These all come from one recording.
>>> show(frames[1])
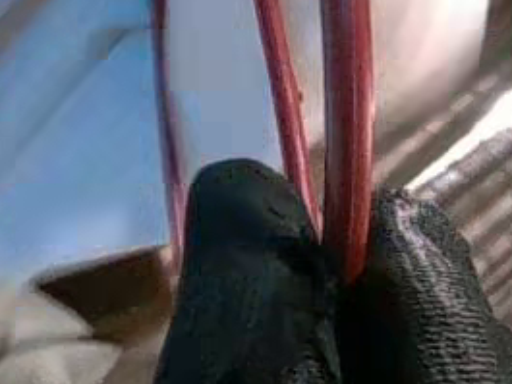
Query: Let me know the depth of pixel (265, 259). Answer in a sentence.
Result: It's 7.2 cm away.
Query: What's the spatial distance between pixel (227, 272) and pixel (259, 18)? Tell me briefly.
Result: Roughly 6.0 cm in a straight line.
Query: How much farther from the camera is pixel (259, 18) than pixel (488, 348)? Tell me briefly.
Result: Roughly 5.4 cm farther from the camera.
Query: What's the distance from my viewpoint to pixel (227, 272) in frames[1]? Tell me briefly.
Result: Looks like 7.1 cm.
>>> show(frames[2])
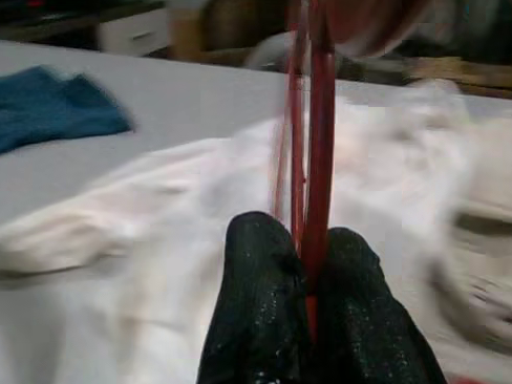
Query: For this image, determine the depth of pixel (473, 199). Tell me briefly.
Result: Roughly 25.5 cm from the viewpoint.
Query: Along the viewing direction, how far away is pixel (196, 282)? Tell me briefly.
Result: About 22.0 cm from the camera.
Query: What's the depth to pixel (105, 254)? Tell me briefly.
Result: Maybe 32.6 cm.
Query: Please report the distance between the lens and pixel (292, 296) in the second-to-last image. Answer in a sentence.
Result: It's about 6.8 cm away.
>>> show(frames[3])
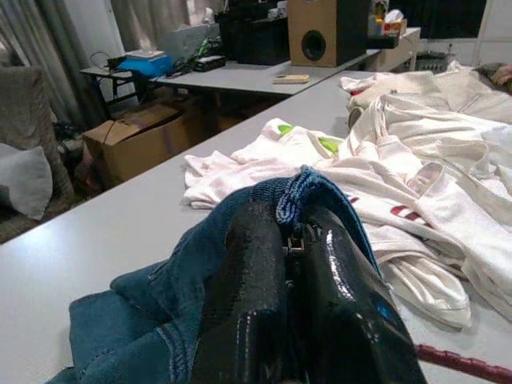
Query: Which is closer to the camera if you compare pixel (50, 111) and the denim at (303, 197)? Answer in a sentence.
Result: It looks like the denim at (303, 197) is nearer.
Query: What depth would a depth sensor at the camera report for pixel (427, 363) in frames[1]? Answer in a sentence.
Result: Pixel (427, 363) in frames[1] sits about 6.5 cm away.
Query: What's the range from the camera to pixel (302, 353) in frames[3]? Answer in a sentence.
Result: Its depth is about 6.8 cm.
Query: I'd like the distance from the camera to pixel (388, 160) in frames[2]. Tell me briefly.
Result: Around 26.8 cm.
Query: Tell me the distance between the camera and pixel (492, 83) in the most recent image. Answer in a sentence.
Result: It's roughly 65.8 cm from the lens.
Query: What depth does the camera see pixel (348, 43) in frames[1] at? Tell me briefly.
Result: Around 7.6 cm.
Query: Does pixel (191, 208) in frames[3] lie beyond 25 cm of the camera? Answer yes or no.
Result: yes
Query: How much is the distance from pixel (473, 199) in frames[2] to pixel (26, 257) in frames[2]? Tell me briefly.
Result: approx 31.2 cm
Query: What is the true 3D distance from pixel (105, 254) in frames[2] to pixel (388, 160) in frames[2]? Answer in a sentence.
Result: It comes to 21.8 cm.
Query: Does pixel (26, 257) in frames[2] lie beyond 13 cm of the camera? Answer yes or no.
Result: yes
